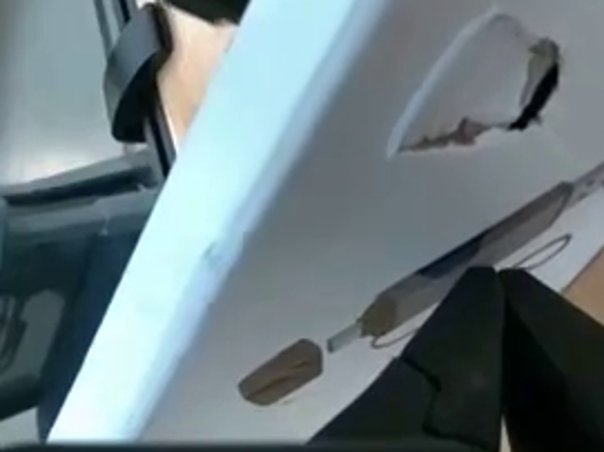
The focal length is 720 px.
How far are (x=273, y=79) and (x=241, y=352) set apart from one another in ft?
0.13

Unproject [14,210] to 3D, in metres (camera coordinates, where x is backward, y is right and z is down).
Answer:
(-0.829, -0.299, -0.019)

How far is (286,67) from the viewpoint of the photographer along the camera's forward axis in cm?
6.9

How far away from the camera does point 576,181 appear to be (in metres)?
0.10

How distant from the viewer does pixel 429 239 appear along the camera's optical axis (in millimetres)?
95

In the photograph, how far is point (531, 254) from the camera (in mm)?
116

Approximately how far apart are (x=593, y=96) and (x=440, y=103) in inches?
1.03

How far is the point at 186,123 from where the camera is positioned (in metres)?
0.28

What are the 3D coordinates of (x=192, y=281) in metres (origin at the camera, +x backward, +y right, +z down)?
(-0.084, -0.012, 0.006)

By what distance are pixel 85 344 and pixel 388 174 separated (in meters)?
1.13

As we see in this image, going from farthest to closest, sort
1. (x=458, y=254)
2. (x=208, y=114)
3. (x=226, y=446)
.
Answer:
(x=458, y=254) → (x=208, y=114) → (x=226, y=446)

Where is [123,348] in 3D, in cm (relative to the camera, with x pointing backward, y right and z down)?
(-9.8, -2.2, 1.5)

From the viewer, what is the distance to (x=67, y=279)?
1233mm

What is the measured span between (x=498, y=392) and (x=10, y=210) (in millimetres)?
811

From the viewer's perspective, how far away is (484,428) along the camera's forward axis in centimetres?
6.1

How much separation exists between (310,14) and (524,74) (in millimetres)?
26

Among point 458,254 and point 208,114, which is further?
point 458,254

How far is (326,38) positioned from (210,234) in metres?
0.03

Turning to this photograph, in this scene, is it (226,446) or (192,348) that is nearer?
(226,446)

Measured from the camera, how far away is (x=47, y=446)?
4.0cm

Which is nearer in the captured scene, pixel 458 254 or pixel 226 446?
pixel 226 446

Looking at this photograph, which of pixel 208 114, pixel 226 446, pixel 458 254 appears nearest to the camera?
pixel 226 446

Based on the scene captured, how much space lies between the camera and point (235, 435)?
11.1 cm
